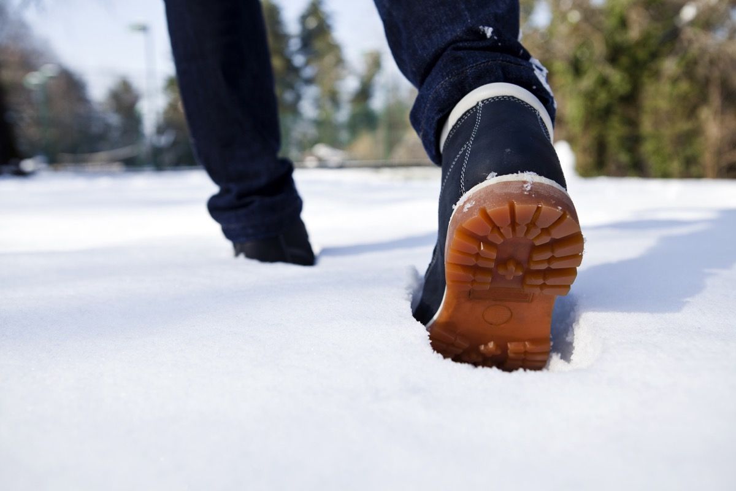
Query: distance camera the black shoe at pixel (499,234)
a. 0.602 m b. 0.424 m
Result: b. 0.424 m
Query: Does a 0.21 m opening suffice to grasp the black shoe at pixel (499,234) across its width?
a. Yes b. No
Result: a. Yes
